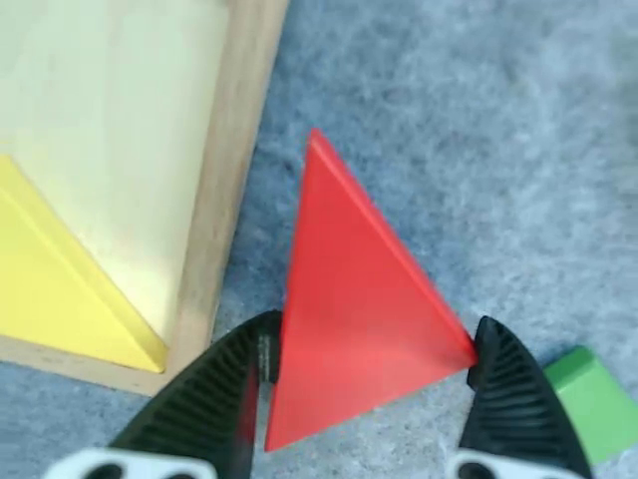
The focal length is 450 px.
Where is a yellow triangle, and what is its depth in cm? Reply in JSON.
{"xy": [61, 303], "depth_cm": 11.7}
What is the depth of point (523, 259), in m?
0.12
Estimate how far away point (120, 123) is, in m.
0.11
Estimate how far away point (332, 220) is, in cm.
8.8
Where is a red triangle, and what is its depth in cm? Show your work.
Pixel: (371, 333)
Endpoints: (288, 289), (451, 312)
Size in pixels = √((451 - 288)² + (312 - 289)²) = 165 px
Physical size ≈ 3.7 cm
Depth = focal length × physical size / size in pixels = 450 × 3.7 / 165 = 10.1 cm
